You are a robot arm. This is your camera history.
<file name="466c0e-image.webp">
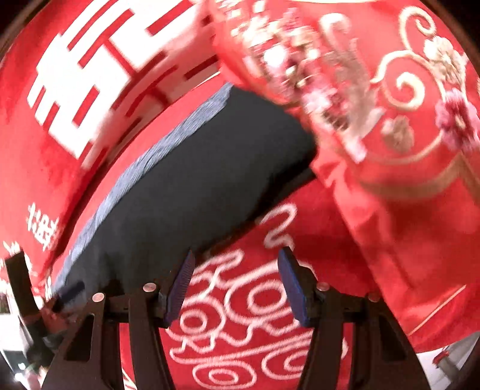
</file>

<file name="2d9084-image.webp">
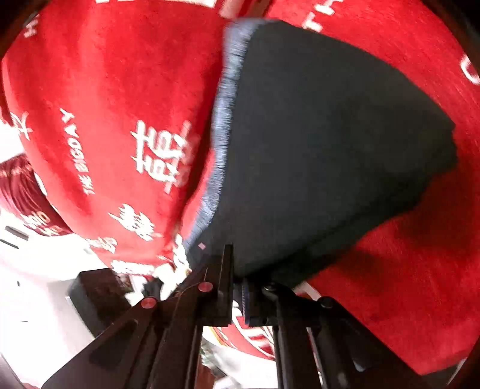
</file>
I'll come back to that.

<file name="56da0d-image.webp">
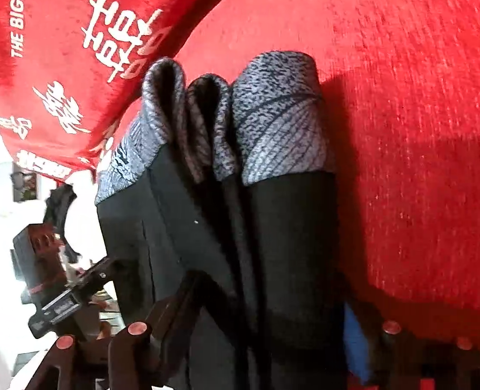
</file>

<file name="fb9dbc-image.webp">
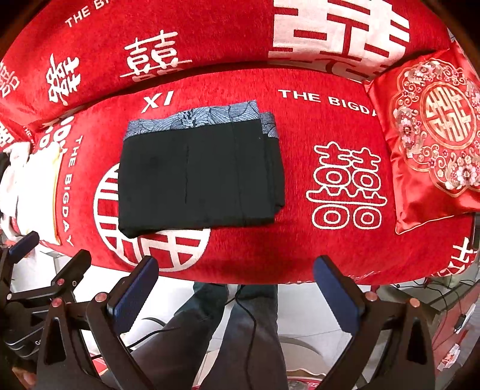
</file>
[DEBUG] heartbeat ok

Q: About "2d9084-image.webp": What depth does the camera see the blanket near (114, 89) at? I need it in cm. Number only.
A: 20.2
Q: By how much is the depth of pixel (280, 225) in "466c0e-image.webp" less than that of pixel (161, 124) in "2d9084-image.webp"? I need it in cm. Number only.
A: 12.4
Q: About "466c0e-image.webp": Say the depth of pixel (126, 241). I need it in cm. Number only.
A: 18.6
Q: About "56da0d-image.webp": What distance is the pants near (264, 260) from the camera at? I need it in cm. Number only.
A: 8.8
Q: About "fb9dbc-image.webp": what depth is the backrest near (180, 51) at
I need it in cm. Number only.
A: 29.6
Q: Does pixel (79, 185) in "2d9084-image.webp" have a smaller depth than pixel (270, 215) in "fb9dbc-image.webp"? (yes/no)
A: no
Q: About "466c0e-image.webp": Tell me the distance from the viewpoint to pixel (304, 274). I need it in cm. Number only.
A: 8.6
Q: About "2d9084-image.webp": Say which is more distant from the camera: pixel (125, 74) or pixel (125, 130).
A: pixel (125, 130)
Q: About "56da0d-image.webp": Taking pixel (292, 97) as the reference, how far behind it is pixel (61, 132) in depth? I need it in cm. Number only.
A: 53.3
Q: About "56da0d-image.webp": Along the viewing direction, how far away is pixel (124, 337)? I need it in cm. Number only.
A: 6.9
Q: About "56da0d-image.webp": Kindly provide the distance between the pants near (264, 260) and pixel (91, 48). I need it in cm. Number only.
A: 42.5
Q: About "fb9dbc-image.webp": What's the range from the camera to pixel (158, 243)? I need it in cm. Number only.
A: 32.6
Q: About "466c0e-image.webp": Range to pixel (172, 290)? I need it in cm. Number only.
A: 7.5
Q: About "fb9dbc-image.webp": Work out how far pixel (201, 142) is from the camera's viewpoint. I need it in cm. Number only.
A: 27.3
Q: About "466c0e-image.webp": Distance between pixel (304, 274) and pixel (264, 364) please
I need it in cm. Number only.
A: 11.9
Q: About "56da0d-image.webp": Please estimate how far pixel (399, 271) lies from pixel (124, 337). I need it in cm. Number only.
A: 10.5
